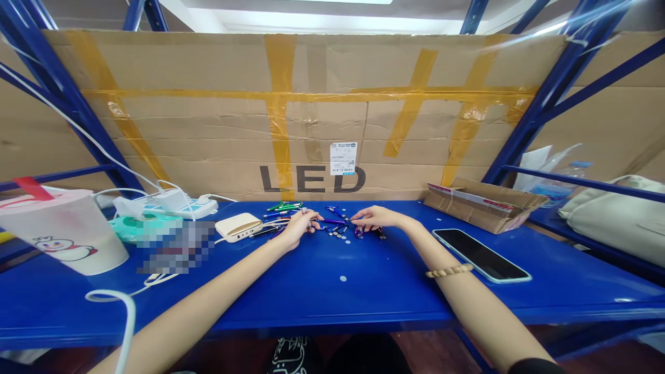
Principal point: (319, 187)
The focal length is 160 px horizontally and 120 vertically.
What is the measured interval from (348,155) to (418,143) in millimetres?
203

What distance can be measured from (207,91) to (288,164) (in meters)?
0.290

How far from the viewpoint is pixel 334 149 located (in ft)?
1.534

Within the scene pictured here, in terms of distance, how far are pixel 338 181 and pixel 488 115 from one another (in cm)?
45.5

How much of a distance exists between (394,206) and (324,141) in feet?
1.184

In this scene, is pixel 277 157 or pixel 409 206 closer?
pixel 277 157

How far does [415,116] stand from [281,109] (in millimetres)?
340

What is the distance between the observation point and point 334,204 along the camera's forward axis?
1.813ft

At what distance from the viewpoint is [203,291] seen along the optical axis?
0.212 metres

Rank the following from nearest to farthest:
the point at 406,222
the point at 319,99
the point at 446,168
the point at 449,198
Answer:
the point at 406,222, the point at 319,99, the point at 449,198, the point at 446,168

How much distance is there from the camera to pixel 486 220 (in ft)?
1.309

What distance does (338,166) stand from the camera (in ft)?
1.644

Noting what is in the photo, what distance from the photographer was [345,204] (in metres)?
0.550

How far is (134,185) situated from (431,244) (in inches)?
31.51

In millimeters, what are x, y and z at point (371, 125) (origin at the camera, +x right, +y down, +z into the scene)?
(137, -218, 431)

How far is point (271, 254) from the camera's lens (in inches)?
10.29

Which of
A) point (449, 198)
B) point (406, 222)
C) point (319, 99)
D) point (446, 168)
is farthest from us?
point (446, 168)

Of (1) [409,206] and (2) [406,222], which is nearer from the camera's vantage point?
(2) [406,222]

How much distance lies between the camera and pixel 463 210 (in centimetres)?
44.4

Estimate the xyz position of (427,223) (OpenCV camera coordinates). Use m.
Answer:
(0.296, 0.129, 0.446)

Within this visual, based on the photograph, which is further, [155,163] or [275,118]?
[155,163]

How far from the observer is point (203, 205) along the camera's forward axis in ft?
1.555

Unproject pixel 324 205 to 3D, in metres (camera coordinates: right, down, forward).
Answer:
(0.016, 0.079, 0.539)
